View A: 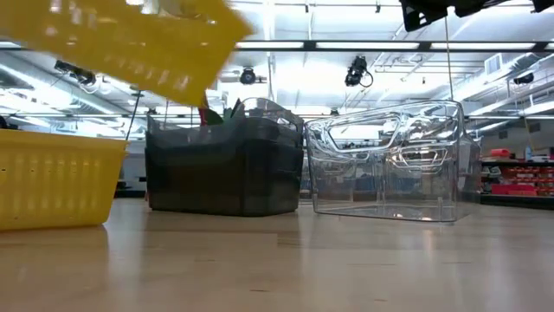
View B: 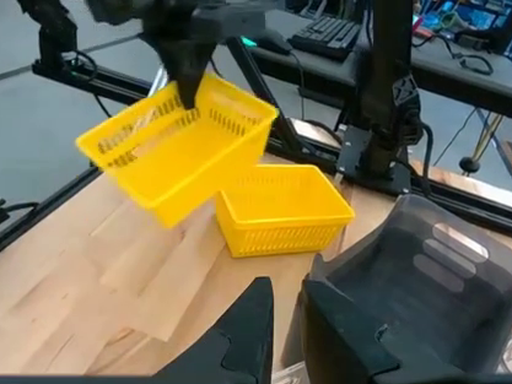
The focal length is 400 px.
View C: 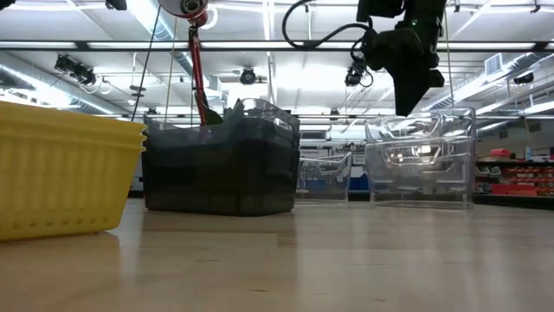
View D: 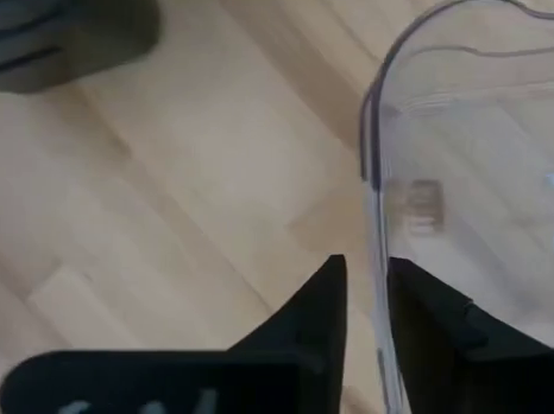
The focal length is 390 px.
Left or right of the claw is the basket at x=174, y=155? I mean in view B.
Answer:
left
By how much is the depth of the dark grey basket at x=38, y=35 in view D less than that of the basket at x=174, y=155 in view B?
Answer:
0.235 meters
